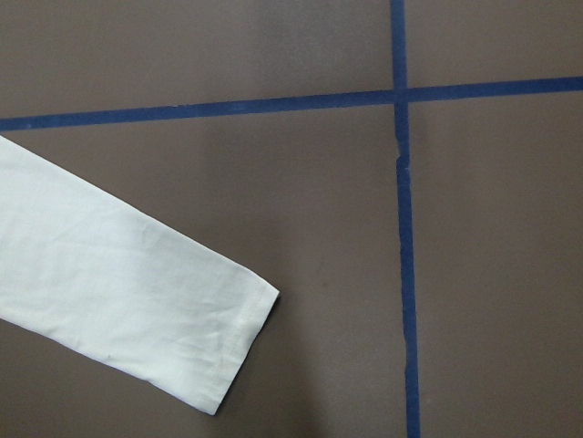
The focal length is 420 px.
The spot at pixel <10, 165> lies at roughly 33.3cm from the camera.
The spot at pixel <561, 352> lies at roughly 31.2cm from the camera.
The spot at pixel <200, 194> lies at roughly 32.6cm from the camera.
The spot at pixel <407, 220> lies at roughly 31.4cm from the camera.
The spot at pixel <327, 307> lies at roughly 32.4cm from the camera.
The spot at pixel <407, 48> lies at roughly 30.5cm from the camera.
